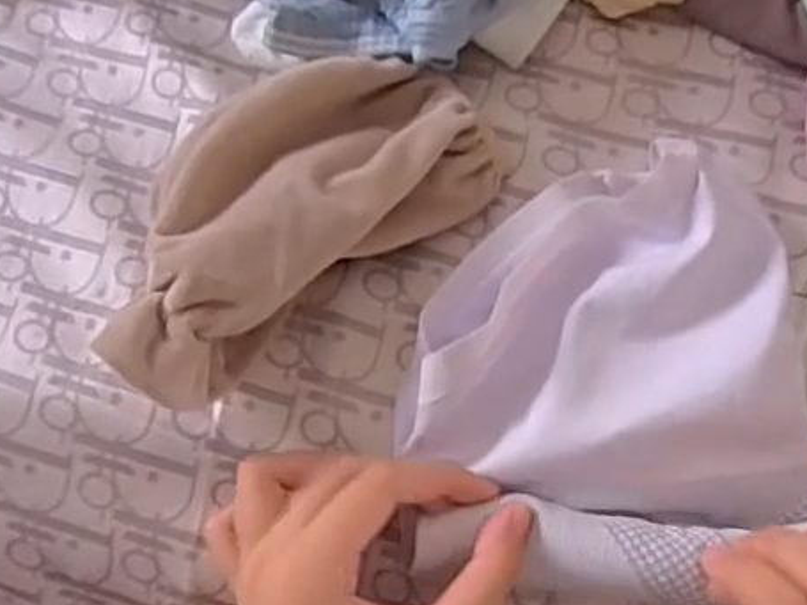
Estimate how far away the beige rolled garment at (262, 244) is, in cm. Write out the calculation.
Opposite edges: (92, 345), (457, 88)
Actual size ≈ 17.5 cm
Size in the image = √((457 - 92)² + (345 - 88)²) = 446 px
Focal length ≈ 1040 px
Depth = focal length × actual size / size in the image = 1040 × 17.5 / 446 = 40.8 cm
